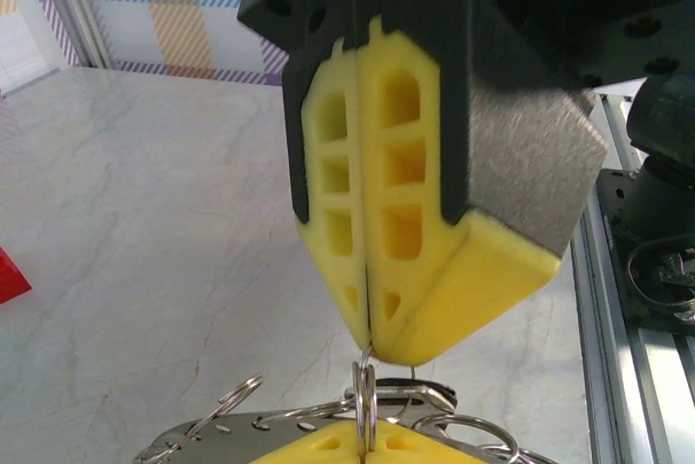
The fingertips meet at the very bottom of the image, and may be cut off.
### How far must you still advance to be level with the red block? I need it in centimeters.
22.6

